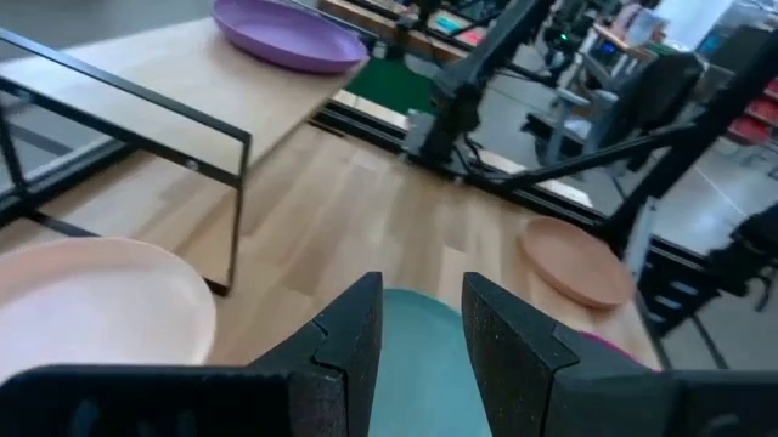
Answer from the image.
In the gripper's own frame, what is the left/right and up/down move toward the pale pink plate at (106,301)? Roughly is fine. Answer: 25 centimeters left, 12 centimeters down
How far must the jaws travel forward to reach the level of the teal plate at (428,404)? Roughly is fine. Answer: around 18 centimeters
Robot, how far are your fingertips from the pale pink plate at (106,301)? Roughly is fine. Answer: around 34 centimeters
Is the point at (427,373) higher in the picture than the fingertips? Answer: no
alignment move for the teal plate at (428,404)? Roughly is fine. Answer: 2 centimeters right, 22 centimeters down
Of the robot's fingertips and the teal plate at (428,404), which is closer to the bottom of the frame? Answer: the teal plate at (428,404)
